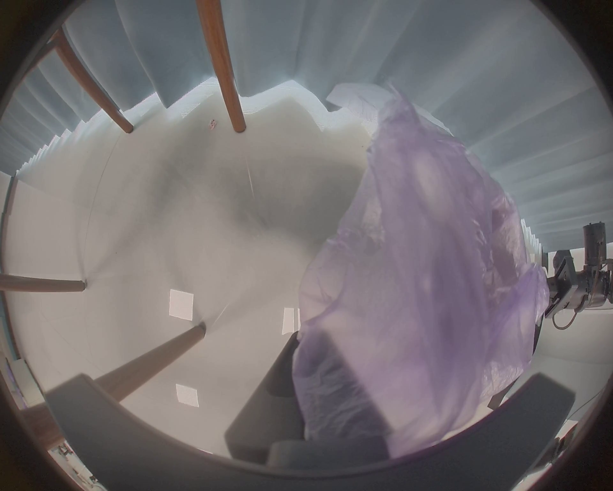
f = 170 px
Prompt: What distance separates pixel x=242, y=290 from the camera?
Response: About 28.0 centimeters from the camera.

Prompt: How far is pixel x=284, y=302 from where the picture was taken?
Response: Somewhere near 29.0 centimeters.

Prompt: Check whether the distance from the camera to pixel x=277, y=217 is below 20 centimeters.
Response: no

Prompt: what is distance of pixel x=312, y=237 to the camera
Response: About 31.1 centimeters from the camera.

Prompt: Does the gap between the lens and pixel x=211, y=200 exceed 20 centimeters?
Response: yes

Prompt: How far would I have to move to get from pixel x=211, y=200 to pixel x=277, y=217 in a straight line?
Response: About 13.5 centimeters.

